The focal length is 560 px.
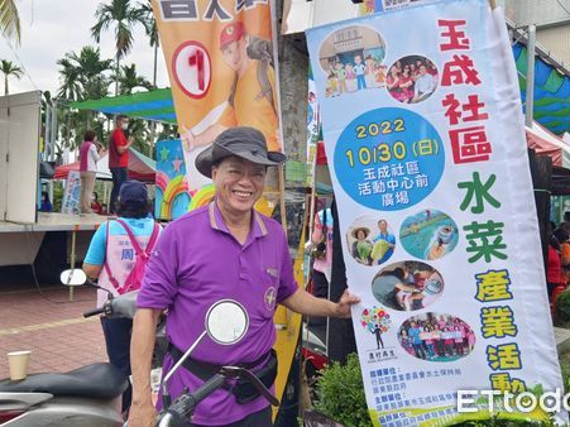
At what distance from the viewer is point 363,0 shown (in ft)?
9.51

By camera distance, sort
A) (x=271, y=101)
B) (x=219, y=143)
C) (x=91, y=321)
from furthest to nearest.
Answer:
1. (x=91, y=321)
2. (x=271, y=101)
3. (x=219, y=143)

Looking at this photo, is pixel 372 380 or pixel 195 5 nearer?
pixel 372 380

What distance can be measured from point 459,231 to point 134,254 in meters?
2.27

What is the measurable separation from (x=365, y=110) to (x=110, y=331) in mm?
2168

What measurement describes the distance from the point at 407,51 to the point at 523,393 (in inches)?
56.9

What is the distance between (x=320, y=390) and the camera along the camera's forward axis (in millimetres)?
2833

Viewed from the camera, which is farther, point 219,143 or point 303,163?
point 303,163

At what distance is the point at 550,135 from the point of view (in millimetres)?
9303

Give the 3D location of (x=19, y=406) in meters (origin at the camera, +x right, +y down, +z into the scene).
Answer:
(-1.10, 0.80, 2.37)

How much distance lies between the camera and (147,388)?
1920mm

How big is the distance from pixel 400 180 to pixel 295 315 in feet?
3.49

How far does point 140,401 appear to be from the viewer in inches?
74.7

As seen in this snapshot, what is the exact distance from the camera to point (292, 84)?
10.8ft

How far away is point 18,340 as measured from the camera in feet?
19.9

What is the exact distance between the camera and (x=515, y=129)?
210cm

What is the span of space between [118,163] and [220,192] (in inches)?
337

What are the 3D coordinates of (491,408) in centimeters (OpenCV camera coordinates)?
(82, 78, 220)

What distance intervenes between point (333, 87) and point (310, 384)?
2.33 metres

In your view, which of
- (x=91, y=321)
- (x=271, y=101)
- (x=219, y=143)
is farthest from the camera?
(x=91, y=321)

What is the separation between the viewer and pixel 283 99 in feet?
10.8

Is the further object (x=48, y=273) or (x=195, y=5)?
(x=48, y=273)

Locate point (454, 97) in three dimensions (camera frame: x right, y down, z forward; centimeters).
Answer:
(67, -46, 220)
